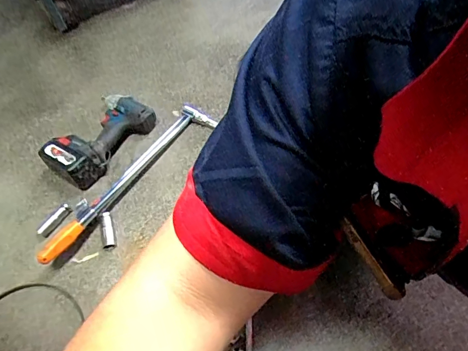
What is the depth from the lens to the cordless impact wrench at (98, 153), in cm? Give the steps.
Opposite edges: (57, 174), (141, 103)
Physical size across the view ≈ 25.9 cm
Size in the image = √((141 - 57)² + (174 - 103)²) = 110 px
Focal length ≈ 380 px
Distance from the camera = focal length · physical size / size in the image = 380 · 25.9 / 110 = 89.5 cm
